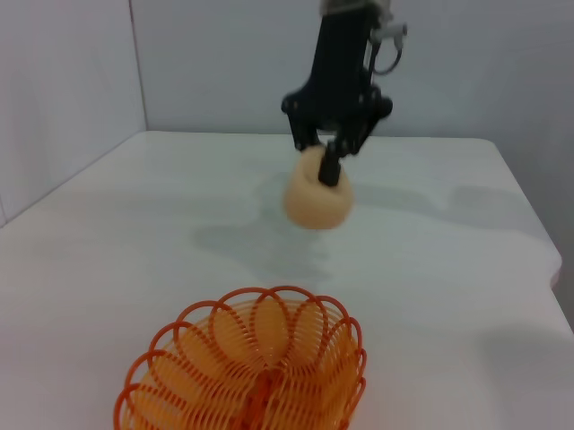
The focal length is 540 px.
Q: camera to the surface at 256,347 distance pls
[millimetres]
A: I'd estimate 397 millimetres.
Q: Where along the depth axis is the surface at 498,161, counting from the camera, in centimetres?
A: Estimated at 80.3 centimetres.
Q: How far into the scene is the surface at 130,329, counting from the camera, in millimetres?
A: Somewhere near 442 millimetres.
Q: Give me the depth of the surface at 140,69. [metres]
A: Depth: 0.912 metres.
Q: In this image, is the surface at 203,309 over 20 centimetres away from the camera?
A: Yes.
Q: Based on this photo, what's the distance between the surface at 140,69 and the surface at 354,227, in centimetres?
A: They're about 50.7 centimetres apart.
